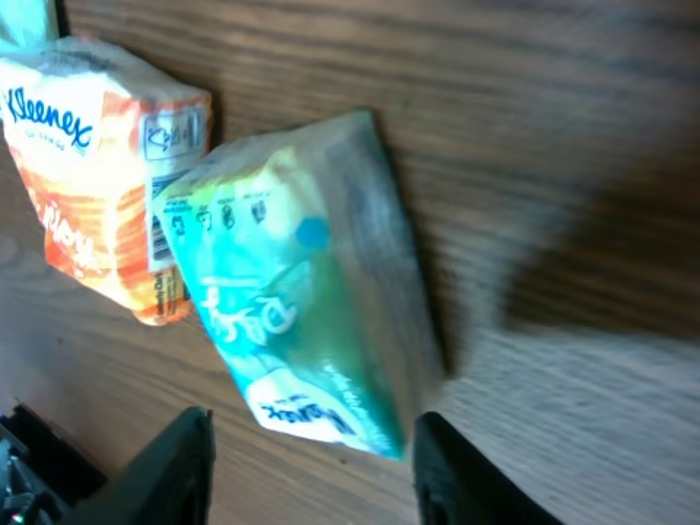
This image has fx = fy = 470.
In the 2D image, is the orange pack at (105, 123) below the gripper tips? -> no
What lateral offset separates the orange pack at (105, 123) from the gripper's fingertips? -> left 4.9 centimetres
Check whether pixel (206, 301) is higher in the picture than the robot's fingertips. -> yes
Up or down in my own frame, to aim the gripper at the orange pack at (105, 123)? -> up
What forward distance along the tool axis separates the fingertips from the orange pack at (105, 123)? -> 3.6 centimetres
